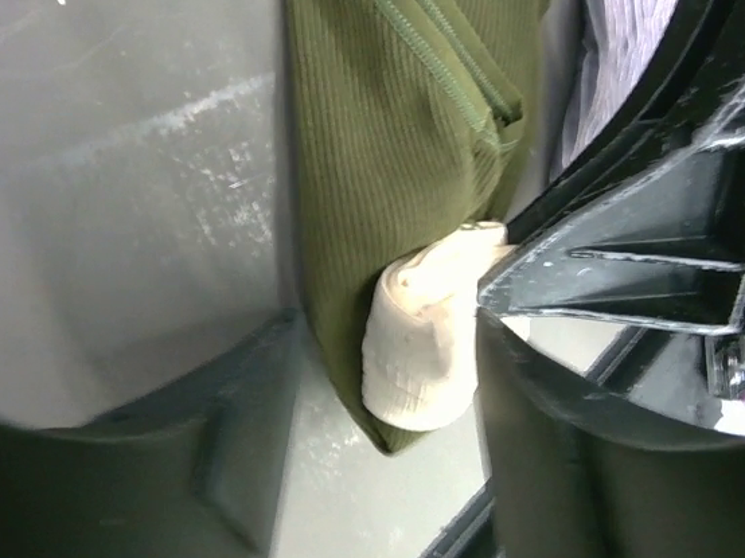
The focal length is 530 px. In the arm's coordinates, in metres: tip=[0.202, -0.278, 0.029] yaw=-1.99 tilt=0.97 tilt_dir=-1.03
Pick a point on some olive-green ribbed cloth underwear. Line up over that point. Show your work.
Olive-green ribbed cloth underwear: pixel (414, 24)
Spot straight below the gripper: (384, 321)
Gap right in the image ~ 0.014 m
Gap up in the image ~ 0.083 m
Image right, in the arm's axes = (cos(yaw), sin(yaw)) = (cos(-1.99), sin(-1.99)) = (-0.407, -0.913)
Image up, in the arm's axes = (-sin(yaw), cos(yaw)) = (0.913, -0.407)
Move = gap right * image right + gap up * image up = 0.014 * (-0.407, -0.913) + 0.083 * (0.913, -0.407) = (0.070, -0.047) m
New position = tip + move = (0.202, -0.278) + (0.070, -0.047) = (0.272, -0.325) m
Length of the move = sqrt(0.070**2 + (-0.047)**2) = 0.084 m
Lined up to begin with (within 0.02 m)? 0.084 >= 0.02, so no
